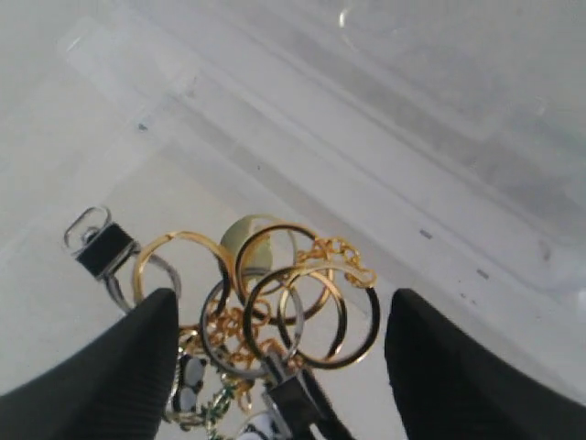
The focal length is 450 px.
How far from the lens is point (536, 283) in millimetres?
201

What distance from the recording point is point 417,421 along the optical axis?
0.324ft

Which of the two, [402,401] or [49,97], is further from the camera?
[49,97]

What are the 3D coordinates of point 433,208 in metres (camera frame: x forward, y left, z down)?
(0.214, -0.067, 0.003)

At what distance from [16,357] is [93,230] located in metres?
0.098

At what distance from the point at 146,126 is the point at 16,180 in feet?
0.244

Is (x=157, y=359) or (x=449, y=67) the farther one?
(x=449, y=67)

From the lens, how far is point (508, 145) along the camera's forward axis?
0.724 feet

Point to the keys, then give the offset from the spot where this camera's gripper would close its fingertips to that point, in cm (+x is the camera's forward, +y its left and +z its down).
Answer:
[276,307], offset (4.7, 0.5, 0.8)

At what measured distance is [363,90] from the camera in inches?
9.27

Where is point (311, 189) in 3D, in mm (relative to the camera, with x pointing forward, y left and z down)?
(222, -10, -6)

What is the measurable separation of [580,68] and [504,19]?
0.045m

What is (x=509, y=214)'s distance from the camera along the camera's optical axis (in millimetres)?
211

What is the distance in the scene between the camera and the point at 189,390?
15.9cm

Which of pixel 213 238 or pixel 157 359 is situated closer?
pixel 157 359

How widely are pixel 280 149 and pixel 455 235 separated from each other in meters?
0.093

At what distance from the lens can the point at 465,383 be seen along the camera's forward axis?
7.7cm

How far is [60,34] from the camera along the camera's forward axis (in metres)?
0.263
